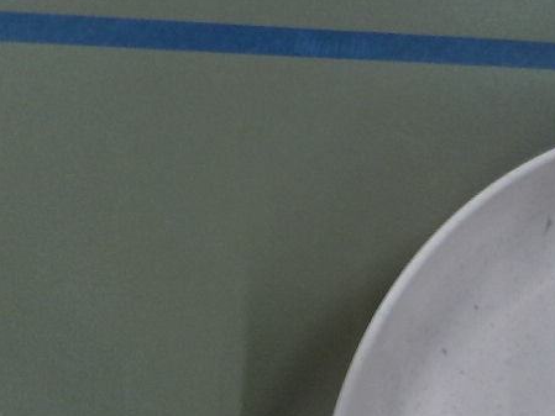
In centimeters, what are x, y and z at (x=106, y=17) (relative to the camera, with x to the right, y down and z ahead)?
(-5.5, -6.1, 18.5)

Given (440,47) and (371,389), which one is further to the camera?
(440,47)

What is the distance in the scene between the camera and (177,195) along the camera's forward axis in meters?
0.181

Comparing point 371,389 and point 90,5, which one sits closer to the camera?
point 371,389

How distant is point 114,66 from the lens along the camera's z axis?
0.184m

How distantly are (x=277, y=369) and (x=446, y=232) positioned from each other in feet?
0.220

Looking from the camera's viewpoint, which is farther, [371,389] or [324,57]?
[324,57]

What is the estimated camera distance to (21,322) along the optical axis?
17.5cm

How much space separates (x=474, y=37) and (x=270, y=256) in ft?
0.332

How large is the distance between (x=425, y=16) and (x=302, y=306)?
0.346 ft

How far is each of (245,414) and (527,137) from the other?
12.8 centimetres

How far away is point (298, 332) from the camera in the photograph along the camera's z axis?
0.179 meters

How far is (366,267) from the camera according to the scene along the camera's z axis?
182mm

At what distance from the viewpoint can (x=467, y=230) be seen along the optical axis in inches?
6.20

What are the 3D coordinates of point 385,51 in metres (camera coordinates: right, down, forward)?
(0.036, -0.052, 0.190)

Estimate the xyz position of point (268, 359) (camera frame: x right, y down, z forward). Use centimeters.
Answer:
(-0.3, 4.7, 17.8)

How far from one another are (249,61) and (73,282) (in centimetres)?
8.8

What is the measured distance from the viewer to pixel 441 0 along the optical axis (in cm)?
19.3

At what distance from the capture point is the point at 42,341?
174mm

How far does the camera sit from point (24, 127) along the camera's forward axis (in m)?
0.180
